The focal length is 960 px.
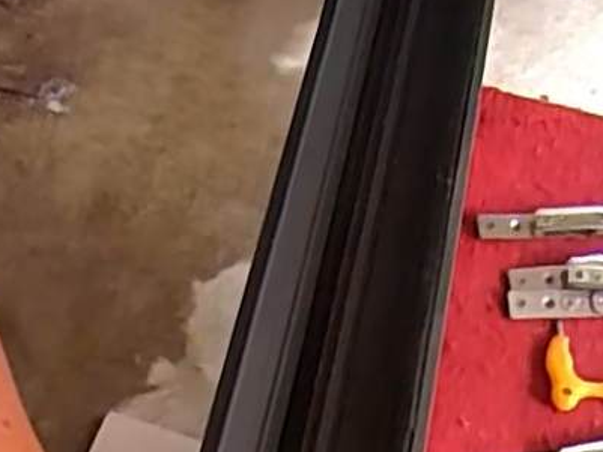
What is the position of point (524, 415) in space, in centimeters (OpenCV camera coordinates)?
(15.2, 13.0, 65.4)

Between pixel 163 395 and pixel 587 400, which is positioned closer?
pixel 587 400

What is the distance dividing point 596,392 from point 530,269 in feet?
0.348

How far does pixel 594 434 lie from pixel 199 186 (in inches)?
45.49

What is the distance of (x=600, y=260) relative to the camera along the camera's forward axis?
70.6cm

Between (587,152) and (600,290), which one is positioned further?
(587,152)

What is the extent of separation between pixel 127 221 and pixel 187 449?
45.9cm

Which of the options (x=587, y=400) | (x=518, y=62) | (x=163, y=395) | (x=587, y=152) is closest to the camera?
(x=587, y=400)

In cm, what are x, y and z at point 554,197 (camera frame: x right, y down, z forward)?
(19.6, -2.2, 74.5)

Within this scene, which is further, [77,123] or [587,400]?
[77,123]

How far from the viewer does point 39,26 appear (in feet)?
6.274

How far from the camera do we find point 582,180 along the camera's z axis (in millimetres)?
748

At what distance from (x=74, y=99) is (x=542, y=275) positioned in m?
1.364

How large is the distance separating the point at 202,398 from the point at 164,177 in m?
0.446

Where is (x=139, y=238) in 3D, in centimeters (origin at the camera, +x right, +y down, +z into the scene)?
(-28.6, 2.2, 169.2)

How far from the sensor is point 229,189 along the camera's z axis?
5.654ft

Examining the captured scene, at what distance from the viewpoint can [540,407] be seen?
656 mm

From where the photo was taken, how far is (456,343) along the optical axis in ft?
2.239

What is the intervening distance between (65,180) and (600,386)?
1.336 meters

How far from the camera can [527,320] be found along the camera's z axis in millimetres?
698

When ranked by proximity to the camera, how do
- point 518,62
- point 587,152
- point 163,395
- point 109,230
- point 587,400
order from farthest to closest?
1. point 518,62
2. point 109,230
3. point 163,395
4. point 587,152
5. point 587,400

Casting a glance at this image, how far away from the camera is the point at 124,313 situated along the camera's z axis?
1.605 m

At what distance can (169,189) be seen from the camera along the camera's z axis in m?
1.751
